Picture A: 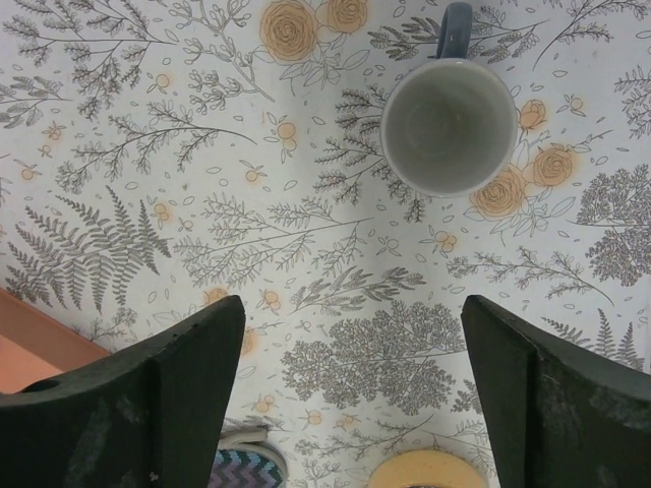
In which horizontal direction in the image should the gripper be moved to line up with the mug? Right.
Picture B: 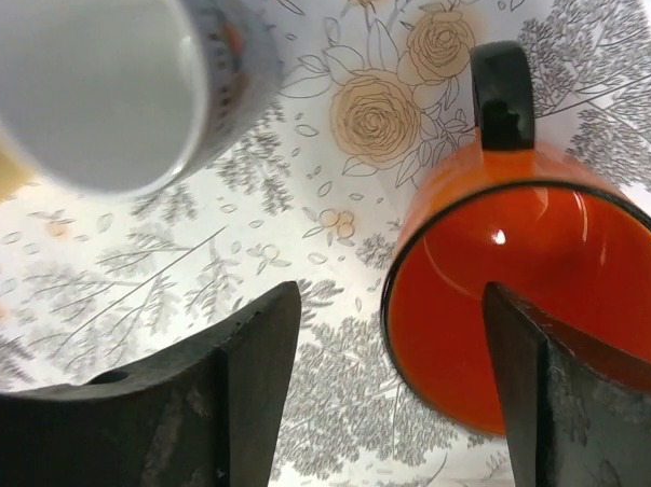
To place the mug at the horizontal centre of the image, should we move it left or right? Right.
